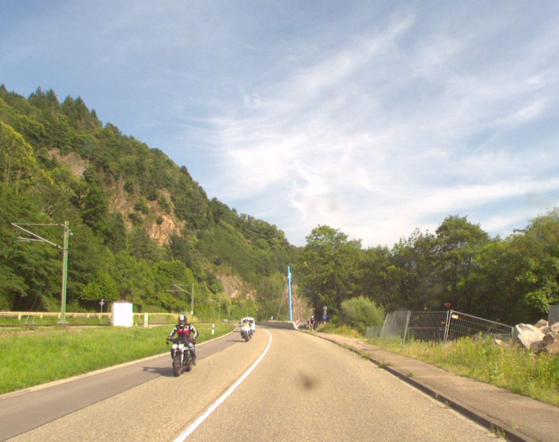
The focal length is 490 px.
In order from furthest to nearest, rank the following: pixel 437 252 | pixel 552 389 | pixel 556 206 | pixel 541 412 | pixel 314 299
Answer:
1. pixel 314 299
2. pixel 437 252
3. pixel 556 206
4. pixel 552 389
5. pixel 541 412

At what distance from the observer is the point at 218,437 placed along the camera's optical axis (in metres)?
6.01

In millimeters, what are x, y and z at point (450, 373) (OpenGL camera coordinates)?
(4520, -3906, -12141)

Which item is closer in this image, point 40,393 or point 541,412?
point 541,412

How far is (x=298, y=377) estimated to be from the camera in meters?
12.5

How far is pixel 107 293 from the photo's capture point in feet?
228

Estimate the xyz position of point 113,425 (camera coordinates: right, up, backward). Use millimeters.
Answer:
(-2464, -2987, -6933)

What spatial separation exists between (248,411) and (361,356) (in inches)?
463

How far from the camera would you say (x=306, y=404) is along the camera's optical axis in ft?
27.3

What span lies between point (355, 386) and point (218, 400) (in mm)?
3317

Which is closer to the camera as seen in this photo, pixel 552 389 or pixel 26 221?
pixel 552 389

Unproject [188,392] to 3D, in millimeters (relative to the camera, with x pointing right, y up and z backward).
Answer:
(-1946, -3620, -10111)

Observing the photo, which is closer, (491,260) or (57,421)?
(57,421)

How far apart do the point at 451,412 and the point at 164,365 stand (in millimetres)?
11858

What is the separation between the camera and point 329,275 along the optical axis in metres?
71.2

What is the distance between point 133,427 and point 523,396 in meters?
6.68

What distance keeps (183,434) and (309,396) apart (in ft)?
11.7

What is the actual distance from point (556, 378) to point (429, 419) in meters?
3.68

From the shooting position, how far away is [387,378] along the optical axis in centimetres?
1182

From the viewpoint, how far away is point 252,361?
1777 centimetres

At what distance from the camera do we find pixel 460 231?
4953cm

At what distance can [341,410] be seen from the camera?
773cm

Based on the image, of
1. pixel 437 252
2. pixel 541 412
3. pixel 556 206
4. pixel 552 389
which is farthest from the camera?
pixel 437 252
